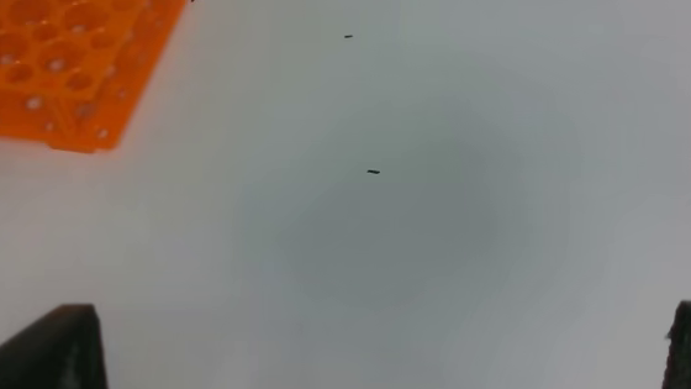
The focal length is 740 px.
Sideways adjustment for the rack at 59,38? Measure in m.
left: 0.192 meters

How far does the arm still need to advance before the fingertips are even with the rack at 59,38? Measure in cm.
37.3 centimeters

